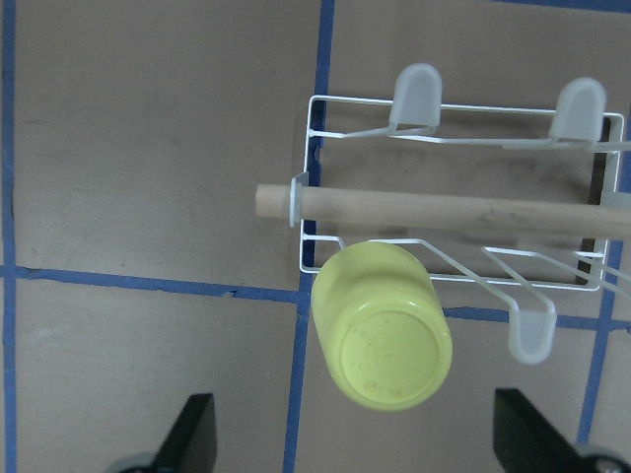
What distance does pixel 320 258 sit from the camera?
1.175 ft

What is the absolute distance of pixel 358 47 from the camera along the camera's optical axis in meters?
0.333

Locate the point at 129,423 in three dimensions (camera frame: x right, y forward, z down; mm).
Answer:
(-158, 386, 156)

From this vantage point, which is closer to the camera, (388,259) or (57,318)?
(388,259)

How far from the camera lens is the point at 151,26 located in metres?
0.334

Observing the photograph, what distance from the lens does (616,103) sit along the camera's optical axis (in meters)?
0.335

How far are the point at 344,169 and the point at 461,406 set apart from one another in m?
0.216

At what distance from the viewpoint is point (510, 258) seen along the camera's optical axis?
35.5cm

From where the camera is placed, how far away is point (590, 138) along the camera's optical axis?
0.192 m

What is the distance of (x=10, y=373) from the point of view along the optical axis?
0.381m

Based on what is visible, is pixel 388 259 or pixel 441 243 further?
pixel 441 243

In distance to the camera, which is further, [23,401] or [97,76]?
[23,401]

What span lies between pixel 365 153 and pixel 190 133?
0.133 meters

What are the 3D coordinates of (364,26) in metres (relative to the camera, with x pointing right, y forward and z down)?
(0.034, 0.330, -0.153)

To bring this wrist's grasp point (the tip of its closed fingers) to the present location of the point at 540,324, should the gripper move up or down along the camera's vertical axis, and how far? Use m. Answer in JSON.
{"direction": "up", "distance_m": 0.019}

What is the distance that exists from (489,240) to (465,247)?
1.9 centimetres

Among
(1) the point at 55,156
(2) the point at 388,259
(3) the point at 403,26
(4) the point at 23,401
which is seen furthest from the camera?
(4) the point at 23,401

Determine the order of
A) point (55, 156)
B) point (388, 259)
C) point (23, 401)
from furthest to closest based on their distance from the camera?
point (23, 401), point (55, 156), point (388, 259)

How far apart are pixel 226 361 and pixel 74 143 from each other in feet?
0.680

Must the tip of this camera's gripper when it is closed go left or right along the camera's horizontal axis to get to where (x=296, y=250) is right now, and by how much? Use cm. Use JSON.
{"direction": "left", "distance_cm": 2.8}

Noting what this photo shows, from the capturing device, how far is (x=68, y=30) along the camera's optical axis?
0.336 metres

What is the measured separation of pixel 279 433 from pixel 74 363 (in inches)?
7.08

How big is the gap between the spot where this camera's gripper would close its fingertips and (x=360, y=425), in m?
0.243

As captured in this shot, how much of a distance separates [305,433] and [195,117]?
0.269m

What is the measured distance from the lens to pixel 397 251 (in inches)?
9.88

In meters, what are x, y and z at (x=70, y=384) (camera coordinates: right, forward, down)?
(-0.206, 0.381, 0.123)

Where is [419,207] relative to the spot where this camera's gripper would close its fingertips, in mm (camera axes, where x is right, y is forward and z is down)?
(28, 18, -70)
